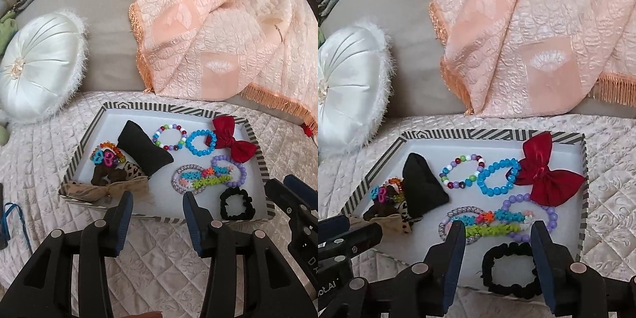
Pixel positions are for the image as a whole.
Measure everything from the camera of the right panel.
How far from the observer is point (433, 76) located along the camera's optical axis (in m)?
0.508

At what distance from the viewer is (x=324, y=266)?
0.251ft

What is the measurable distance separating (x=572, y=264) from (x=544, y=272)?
1.3 centimetres

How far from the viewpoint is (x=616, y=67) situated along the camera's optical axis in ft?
0.918

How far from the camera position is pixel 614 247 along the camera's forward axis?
0.180 m

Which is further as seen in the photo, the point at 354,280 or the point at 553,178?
the point at 553,178

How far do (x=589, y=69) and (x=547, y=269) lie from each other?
0.334 metres

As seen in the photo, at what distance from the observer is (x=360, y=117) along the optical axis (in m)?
0.456

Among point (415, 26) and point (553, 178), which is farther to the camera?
point (415, 26)

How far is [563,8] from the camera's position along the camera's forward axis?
0.935 feet

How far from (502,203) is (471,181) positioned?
0.213 feet

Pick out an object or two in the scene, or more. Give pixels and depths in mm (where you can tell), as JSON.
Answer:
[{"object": "black scrunchie", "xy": [510, 269], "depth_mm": 195}, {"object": "blue bead bracelet", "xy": [498, 178]}, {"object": "multicolour bead bracelet", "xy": [463, 171]}, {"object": "black cushion", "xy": [423, 188], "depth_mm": 273}, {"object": "striped tray", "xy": [584, 190], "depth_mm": 217}, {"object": "peach fringed blanket", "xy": [563, 30], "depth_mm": 297}]

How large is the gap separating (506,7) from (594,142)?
28.9 centimetres

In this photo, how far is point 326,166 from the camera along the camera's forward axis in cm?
50.0

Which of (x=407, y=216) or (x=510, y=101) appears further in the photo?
(x=510, y=101)

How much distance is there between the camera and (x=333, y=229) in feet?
0.512

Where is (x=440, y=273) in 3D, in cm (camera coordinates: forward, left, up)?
(7.6, 1.5, -4.5)

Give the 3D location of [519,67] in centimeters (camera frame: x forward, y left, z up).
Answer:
(37.7, -7.8, 17.6)
